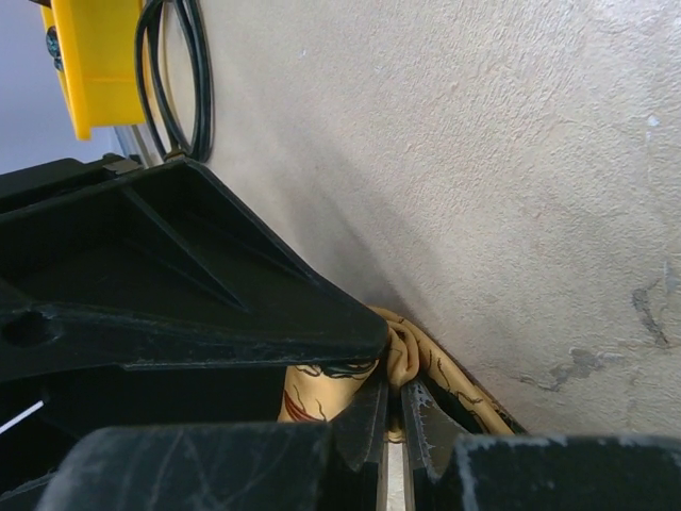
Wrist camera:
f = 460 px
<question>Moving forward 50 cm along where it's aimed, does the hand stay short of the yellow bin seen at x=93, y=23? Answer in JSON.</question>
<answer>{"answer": false}</answer>
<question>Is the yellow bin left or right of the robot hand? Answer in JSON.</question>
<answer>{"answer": "left"}</answer>
